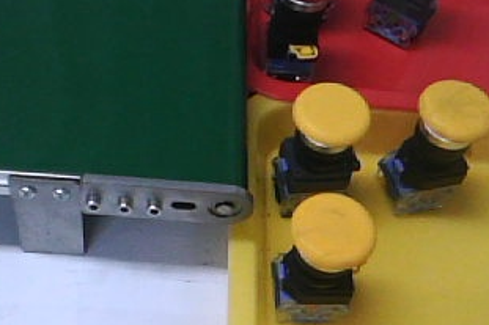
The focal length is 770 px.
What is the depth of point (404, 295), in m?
0.407
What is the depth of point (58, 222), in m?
0.383
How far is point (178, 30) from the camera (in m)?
0.407
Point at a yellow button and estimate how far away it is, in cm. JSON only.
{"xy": [332, 230], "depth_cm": 33.8}
